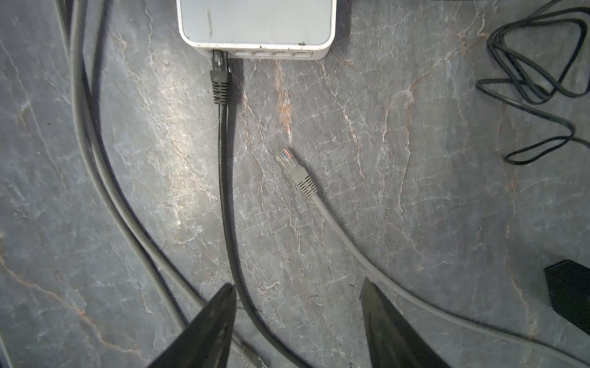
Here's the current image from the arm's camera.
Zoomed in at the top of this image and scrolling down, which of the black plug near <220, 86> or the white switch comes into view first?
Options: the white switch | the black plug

the white switch

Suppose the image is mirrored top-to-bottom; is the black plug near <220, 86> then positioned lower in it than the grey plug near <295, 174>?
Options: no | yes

yes

